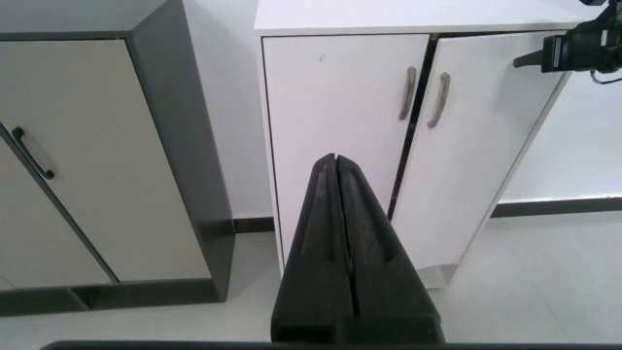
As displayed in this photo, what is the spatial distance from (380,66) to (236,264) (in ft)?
2.415

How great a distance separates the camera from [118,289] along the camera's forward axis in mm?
867

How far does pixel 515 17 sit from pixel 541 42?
0.174ft

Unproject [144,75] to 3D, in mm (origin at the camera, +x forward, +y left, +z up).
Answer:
(459, 242, 152)

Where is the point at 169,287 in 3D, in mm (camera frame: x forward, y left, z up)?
(825, 368, -281)

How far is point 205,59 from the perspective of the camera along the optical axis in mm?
708

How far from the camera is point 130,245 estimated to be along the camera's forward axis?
696mm

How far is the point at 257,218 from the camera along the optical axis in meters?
1.031

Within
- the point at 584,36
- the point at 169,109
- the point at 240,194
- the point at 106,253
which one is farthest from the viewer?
the point at 240,194

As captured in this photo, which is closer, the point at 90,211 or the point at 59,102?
the point at 59,102

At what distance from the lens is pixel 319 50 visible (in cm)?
45.1

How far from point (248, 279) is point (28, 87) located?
685 millimetres

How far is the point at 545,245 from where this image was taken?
103.1 centimetres

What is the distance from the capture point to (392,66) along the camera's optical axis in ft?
1.564

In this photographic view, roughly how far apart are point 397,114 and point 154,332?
815 mm

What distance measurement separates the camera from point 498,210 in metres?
1.093

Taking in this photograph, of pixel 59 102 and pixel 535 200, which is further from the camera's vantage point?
pixel 535 200

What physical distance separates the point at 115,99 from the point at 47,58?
9.1cm

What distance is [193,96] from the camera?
68.2cm

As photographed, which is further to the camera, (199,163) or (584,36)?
(199,163)

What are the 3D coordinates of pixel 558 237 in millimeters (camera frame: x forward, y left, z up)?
(1050, -829, -193)

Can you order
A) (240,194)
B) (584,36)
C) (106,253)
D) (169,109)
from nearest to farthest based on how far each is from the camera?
(584,36)
(169,109)
(106,253)
(240,194)

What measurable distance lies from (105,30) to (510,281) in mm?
1144
